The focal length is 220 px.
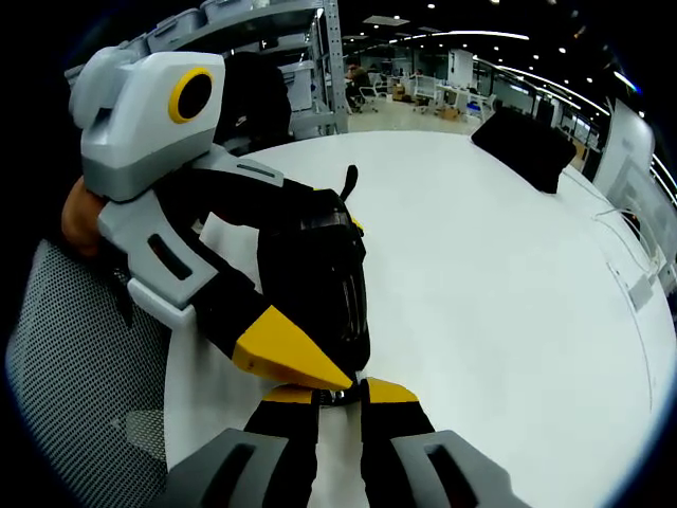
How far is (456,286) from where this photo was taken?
0.162 metres

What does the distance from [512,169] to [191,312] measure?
503 millimetres

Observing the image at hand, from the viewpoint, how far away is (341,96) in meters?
0.671

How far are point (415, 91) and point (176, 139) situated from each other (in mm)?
4568

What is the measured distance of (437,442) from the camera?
0.154ft

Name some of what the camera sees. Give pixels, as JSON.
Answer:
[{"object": "grey mesh chair", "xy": [74, 361]}]

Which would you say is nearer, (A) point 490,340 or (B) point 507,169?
(A) point 490,340

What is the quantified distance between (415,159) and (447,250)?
0.659 ft

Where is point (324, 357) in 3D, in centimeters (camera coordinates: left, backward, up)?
(0.6, -8.0, -3.3)

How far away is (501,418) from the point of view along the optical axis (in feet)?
0.308

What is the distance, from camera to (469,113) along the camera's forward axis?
297.0 cm

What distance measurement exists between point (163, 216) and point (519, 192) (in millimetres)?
420

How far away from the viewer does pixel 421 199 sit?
23.6 centimetres

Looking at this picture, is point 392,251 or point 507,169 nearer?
point 392,251

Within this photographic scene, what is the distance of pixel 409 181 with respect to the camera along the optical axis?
26.3 centimetres

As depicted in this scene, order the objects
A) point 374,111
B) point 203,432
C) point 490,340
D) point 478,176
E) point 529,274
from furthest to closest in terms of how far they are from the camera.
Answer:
1. point 374,111
2. point 478,176
3. point 529,274
4. point 490,340
5. point 203,432

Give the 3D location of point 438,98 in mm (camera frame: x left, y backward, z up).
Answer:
(-1768, -2883, 3079)

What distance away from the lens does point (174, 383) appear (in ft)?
0.400
